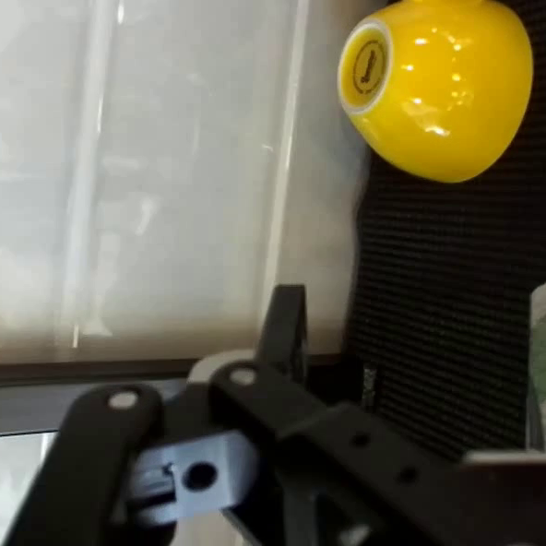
Of left or right, which half of the picture lacks the yellow cup?
left
If the yellow cup were pushed a little toward the right edge of the frame, would it get farther from the centre?
yes
